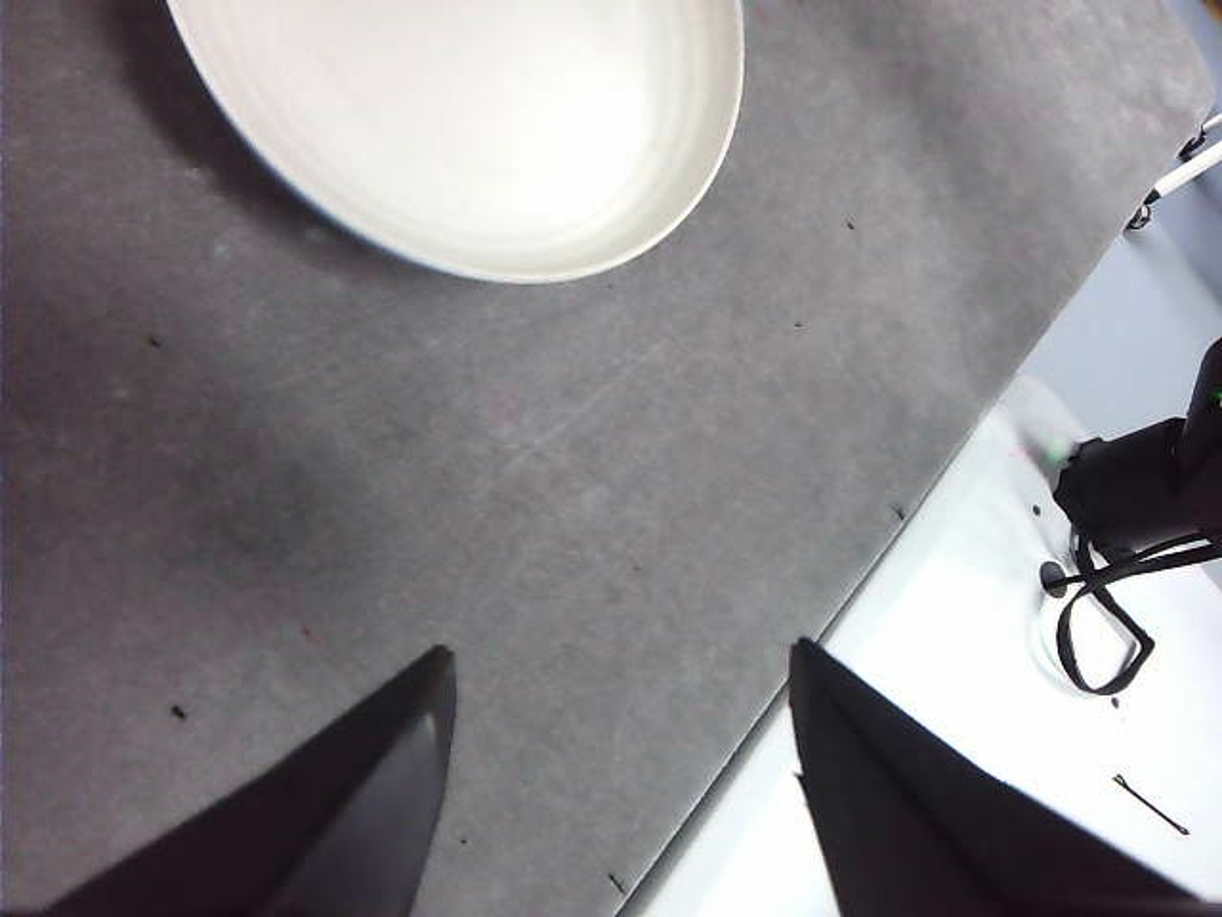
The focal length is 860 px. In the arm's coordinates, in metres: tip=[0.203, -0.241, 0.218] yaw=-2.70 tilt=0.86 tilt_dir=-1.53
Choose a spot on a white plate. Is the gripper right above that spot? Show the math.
White plate: pixel (524, 142)
Going straight down, the gripper lands at: (386, 772)
Gap right in the image ≈ 0.028 m
Gap up in the image ≈ 0.261 m
Image right, in the arm's axes = (cos(yaw), sin(yaw)) = (cos(-2.70), sin(-2.70)) = (-0.904, -0.427)
Image up, in the arm's axes = (-sin(yaw), cos(yaw)) = (0.427, -0.904)
Move = gap right · image right + gap up · image up = 0.028 · (-0.904, -0.427) + 0.261 · (0.427, -0.904) = (0.086, -0.248) m
Target = tip + move = (0.203, -0.241) + (0.086, -0.248) = (0.289, -0.489) m
Length of the move = √(0.086² + (-0.248)²) = 0.262 m
Lined up (within 0.02 m)? 0.262 ≥ 0.02, so no
